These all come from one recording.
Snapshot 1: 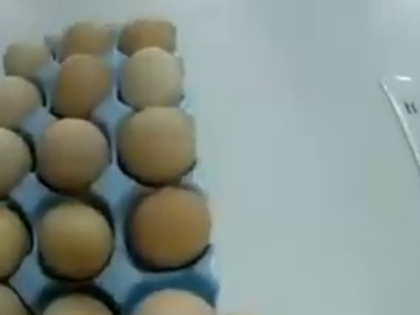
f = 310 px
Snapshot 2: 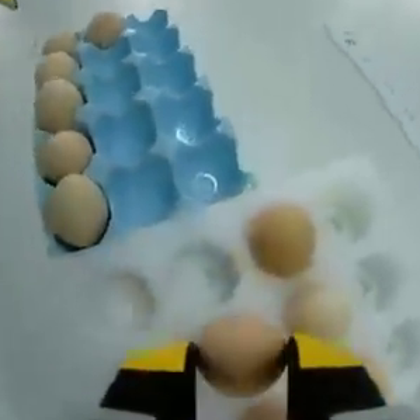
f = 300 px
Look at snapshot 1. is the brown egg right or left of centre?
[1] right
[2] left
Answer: [2]
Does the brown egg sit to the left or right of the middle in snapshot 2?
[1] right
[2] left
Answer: [1]
